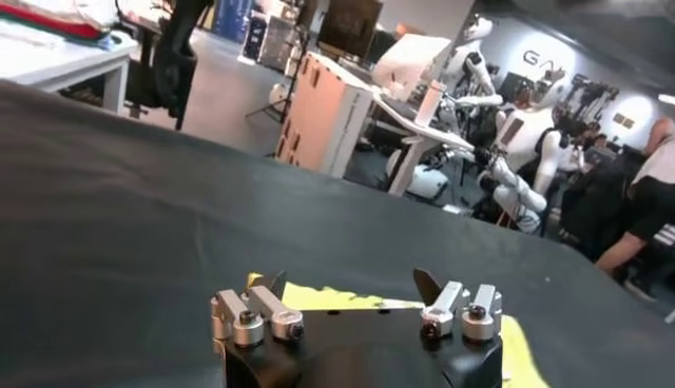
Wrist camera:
Q1. the camera and the spot at pixel column 343, row 210 more than 0.2 meters apart? Yes or no?
A1. yes

Q2. Estimate depth: the spot at pixel column 178, row 107. Give it in m. A rough figure will do. Answer in a sentence.
A2. The estimated depth of the spot at pixel column 178, row 107 from the camera is 1.8 meters.

Q3. Checking: how far is the spot at pixel column 580, row 103 from my camera right now? Give it in m. A rough figure will do. Answer in a sentence.
A3. The spot at pixel column 580, row 103 has a depth from the camera of 2.3 meters.

Q4. delta depth the spot at pixel column 550, row 156 vs the spot at pixel column 565, row 286? Give it in m. A rough figure will do. Answer in a sentence.
A4. Seen from the camera, the spot at pixel column 550, row 156 lies further off than the spot at pixel column 565, row 286 by about 1.2 meters.

Q5. Distance, the spot at pixel column 343, row 210 to the spot at pixel column 238, row 77? Give it in m. A rough figure will do. Answer in a sentence.
A5. The 3D distance between the spot at pixel column 343, row 210 and the spot at pixel column 238, row 77 comes to 4.4 meters.

Q6. Between the spot at pixel column 238, row 77 and the spot at pixel column 485, row 271, which is nearer the lens? Answer in a sentence.
A6. Looking at the spot at pixel column 485, row 271 and the spot at pixel column 238, row 77, what sits nearer the lens is the spot at pixel column 485, row 271.

